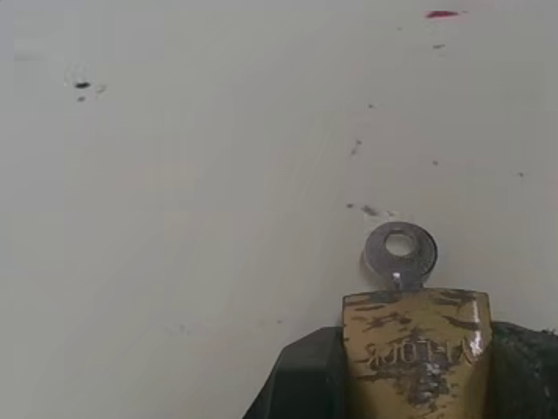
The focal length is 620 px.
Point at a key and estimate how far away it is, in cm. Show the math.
Location: (399, 252)
Edges: (363, 255), (436, 255)
Apparent size = 436 - 363 = 73 px
Physical size ~ 1.3 cm
Distance from the camera = focal length * physical size / apparent size = 620 * 1.3 / 73 = 11.0 cm
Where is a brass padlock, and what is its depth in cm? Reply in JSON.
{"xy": [416, 355], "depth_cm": 9.2}
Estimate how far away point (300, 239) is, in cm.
11.6
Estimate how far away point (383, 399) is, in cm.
9.0
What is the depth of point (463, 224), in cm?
11.7
